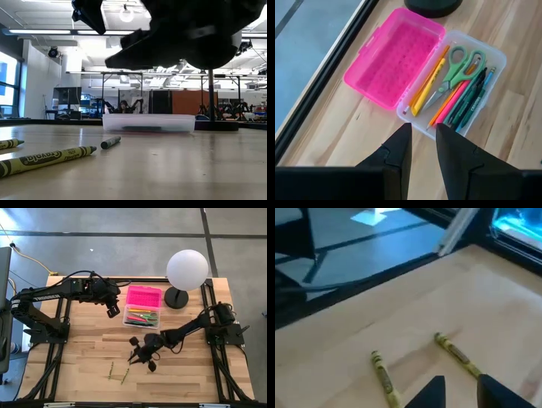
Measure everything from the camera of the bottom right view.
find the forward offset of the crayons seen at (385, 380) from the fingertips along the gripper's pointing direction Approximately 91 millimeters.
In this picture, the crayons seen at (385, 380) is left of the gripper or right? I'm going with left.
